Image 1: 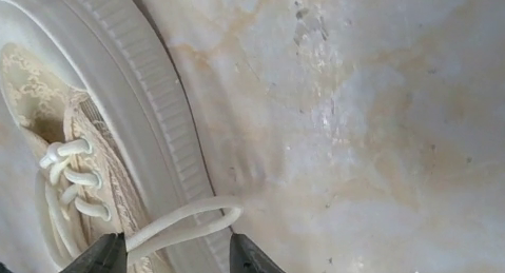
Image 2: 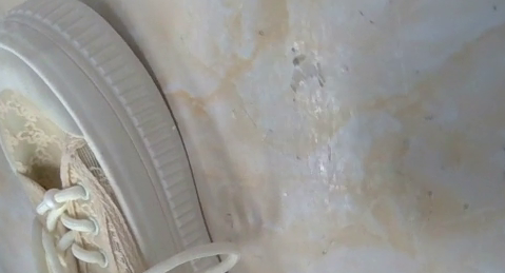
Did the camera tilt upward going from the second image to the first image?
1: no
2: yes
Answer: 1: no
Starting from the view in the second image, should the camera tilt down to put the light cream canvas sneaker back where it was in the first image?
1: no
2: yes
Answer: 2: yes
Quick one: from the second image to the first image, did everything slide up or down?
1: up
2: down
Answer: 1: up
